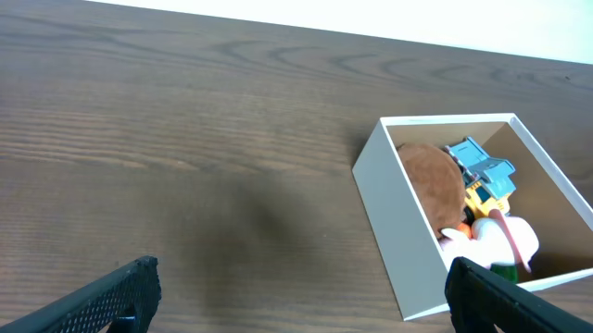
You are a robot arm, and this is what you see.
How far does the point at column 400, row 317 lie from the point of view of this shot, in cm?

The point at column 400, row 317 lies at roughly 30.5 cm from the camera.

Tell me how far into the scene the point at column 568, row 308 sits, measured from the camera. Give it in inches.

Seen from the camera, the point at column 568, row 308 lies at a depth of 13.4 in.

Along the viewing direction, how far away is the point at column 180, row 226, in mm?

The camera is separated from the point at column 180, row 226 by 320 mm.

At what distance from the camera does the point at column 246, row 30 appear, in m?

The distance between the lens and the point at column 246, row 30 is 0.548 m.

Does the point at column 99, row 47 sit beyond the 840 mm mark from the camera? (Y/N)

N

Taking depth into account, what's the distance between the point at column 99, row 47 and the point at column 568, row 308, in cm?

The segment joining the point at column 99, row 47 and the point at column 568, row 308 has a length of 71.5 cm.

